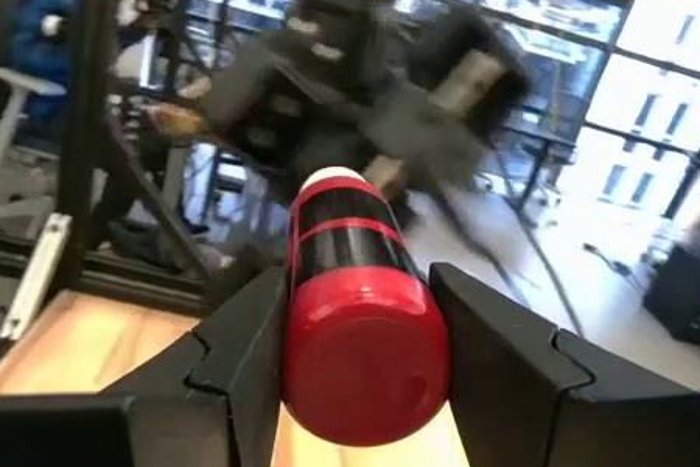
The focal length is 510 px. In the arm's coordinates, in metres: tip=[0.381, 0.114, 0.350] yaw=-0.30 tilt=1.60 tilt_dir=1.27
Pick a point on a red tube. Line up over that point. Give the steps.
Red tube: pixel (366, 333)
Where the gripper would land: (370, 292)
Error right in the picture: about -0.003 m
Error up in the picture: about -0.020 m
Picture right, in the arm's axes = (cos(yaw), sin(yaw)) = (cos(-0.30), sin(-0.30)) = (0.955, -0.296)
Picture up, in the arm's axes = (-sin(yaw), cos(yaw)) = (0.296, 0.955)
Move = error right * picture right + error up * picture up = -0.003 * (0.955, -0.296) + (-0.020) * (0.296, 0.955) = (-0.009, -0.018) m
Target = tip + move = (0.381, 0.114) + (-0.009, -0.018) = (0.372, 0.096) m
Distance to move = sqrt((-0.009)^2 + (-0.018)^2) = 0.02012 m
Lined up before the move (within 0.02 m)? 0.02012 >= 0.02, so no
